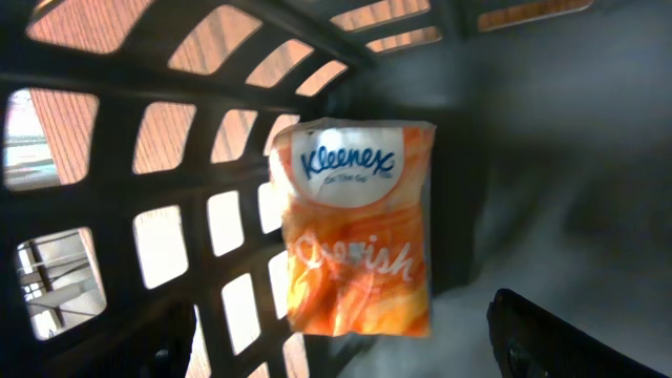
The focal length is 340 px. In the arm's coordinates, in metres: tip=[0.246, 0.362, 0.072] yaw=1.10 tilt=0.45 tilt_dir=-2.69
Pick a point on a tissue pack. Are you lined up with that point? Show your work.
Tissue pack: at (357, 227)
Where the gripper would land: (356, 281)
Offset right in the picture ≈ 0.000 m
Offset up in the picture ≈ 0.019 m
Picture right, in the arm's axes = (cos(yaw), sin(yaw)) = (cos(1.10), sin(1.10)) = (0.454, 0.891)
Picture up, in the arm's axes = (-sin(yaw), cos(yaw)) = (-0.891, 0.454)
Move = offset right · picture right + offset up · picture up = 0.000 · (0.454, 0.891) + 0.019 · (-0.891, 0.454) = (-0.017, 0.009) m
Goal = tip + move = (0.246, 0.362) + (-0.017, 0.009) = (0.229, 0.371) m
Length of the move = √((-0.017)² + 0.009²) = 0.019 m
Lined up (within 0.02 m)? 0.019 < 0.02, so yes
